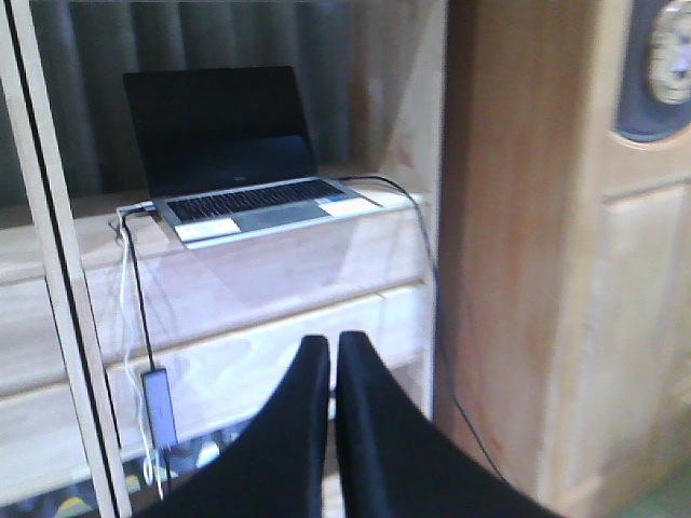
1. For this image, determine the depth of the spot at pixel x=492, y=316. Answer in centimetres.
Seen from the camera, the spot at pixel x=492, y=316 lies at a depth of 106 centimeters.
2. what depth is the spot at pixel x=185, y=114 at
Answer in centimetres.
The distance from the camera to the spot at pixel x=185, y=114 comes out to 92 centimeters.
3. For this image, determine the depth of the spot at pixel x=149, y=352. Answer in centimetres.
The spot at pixel x=149, y=352 has a depth from the camera of 75 centimeters.
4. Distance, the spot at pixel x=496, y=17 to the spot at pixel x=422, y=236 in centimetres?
Straight-line distance, the spot at pixel x=496, y=17 to the spot at pixel x=422, y=236: 39 centimeters.
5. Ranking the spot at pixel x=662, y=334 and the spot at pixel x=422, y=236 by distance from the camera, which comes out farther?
Of the spot at pixel x=662, y=334 and the spot at pixel x=422, y=236, the more distant from the viewpoint is the spot at pixel x=662, y=334.
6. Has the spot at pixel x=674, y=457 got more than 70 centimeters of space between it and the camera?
yes
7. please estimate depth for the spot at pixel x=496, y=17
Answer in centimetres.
The spot at pixel x=496, y=17 sits 90 centimeters from the camera.
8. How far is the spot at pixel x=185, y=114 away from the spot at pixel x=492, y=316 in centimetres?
The spot at pixel x=185, y=114 and the spot at pixel x=492, y=316 sit about 69 centimeters from each other.
